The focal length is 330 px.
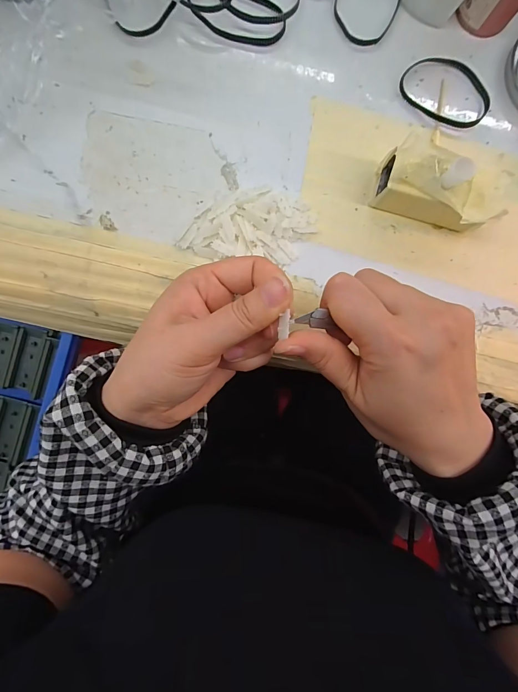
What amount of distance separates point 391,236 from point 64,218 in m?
0.246

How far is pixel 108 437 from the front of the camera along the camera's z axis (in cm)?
18.2

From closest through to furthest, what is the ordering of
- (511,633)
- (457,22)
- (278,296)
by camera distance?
(278,296), (511,633), (457,22)

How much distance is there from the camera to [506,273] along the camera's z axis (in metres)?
0.264

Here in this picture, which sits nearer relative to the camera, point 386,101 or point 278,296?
point 278,296

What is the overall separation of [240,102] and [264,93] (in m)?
0.019

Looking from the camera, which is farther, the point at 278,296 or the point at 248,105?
the point at 248,105

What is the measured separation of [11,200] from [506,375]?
15.62 inches

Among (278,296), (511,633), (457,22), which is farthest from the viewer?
(457,22)

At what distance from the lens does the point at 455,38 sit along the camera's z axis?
0.848ft

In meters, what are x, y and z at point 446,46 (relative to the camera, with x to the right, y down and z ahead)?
(0.145, -0.232, 0.258)

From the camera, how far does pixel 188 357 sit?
0.540 ft

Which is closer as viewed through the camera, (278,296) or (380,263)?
(278,296)

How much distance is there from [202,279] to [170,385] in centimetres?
6.1

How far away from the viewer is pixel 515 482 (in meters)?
0.174

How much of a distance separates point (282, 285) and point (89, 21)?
10.18 inches

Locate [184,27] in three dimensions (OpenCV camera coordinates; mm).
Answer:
(-55, -235, 245)

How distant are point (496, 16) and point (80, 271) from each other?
1.183ft

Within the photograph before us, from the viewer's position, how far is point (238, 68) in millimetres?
250

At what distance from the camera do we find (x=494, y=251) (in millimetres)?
261

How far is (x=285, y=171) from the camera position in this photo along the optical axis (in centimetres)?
25.2

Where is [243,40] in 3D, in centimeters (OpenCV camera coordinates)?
(-1.2, -22.9, 24.9)

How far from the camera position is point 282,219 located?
0.805 ft
